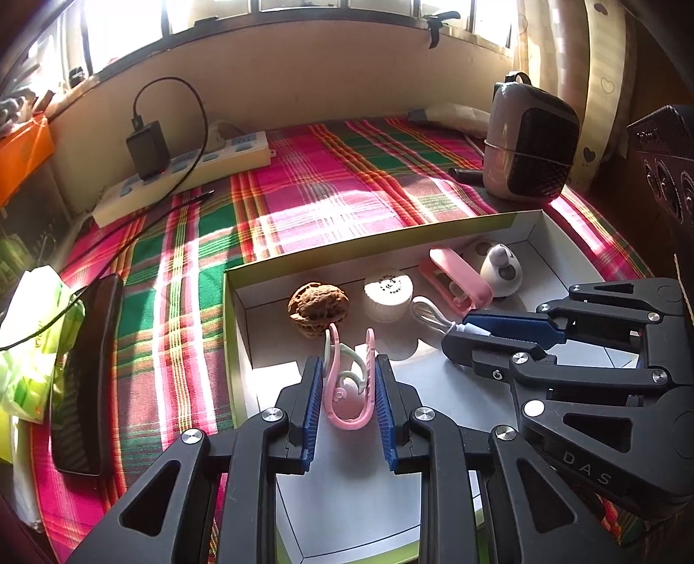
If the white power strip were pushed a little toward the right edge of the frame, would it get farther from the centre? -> No
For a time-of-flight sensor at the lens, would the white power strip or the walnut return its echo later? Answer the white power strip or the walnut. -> The white power strip
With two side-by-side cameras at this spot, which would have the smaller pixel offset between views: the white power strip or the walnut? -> The white power strip
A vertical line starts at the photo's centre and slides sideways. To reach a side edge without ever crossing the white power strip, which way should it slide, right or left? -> Right
